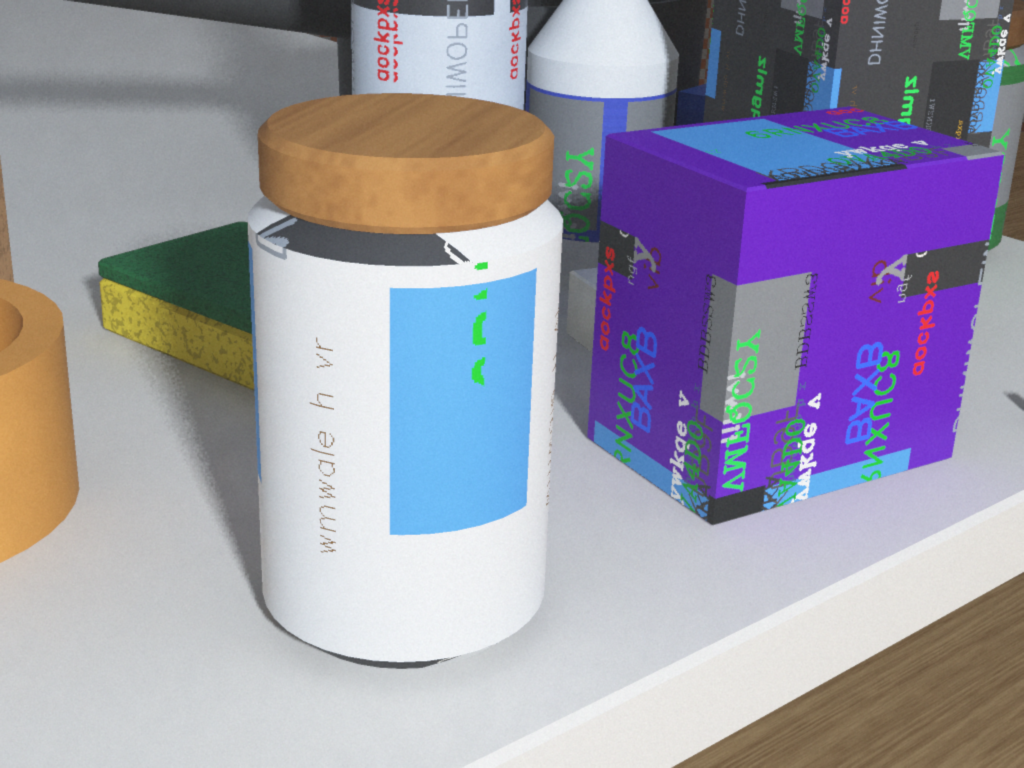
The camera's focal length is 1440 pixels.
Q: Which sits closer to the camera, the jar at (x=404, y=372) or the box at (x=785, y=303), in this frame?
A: jar
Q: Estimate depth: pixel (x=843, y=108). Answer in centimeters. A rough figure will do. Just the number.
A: 43
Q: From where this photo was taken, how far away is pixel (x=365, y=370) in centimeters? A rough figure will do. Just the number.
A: 29
